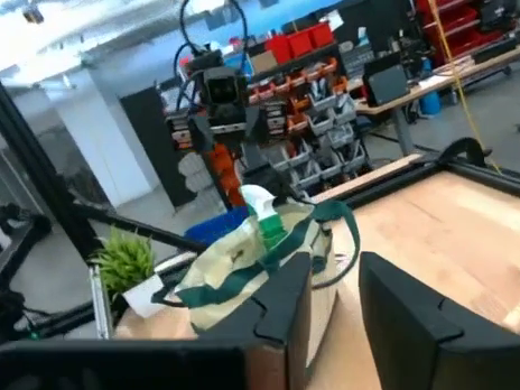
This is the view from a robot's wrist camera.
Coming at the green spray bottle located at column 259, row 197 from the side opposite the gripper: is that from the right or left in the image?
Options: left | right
left
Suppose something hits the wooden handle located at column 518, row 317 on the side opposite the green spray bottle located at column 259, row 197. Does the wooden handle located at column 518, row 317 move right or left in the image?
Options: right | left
left
